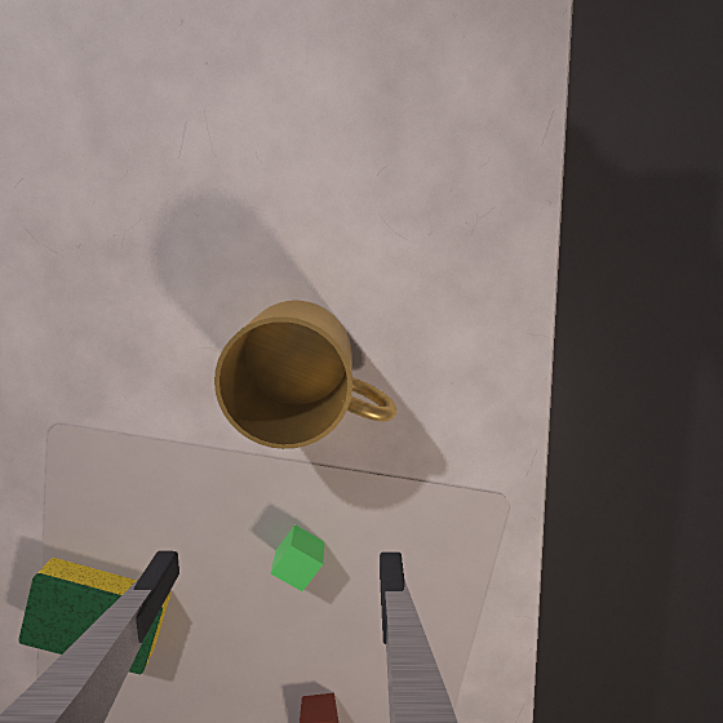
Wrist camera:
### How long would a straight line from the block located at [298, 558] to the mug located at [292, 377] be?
I'd say 14.0 centimeters.

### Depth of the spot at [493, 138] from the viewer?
The camera is 35.3 centimeters from the spot at [493, 138].

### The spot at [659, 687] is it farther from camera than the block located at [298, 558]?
Yes

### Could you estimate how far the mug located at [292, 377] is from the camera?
Maybe 38.6 centimeters.

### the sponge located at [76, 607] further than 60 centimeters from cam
No

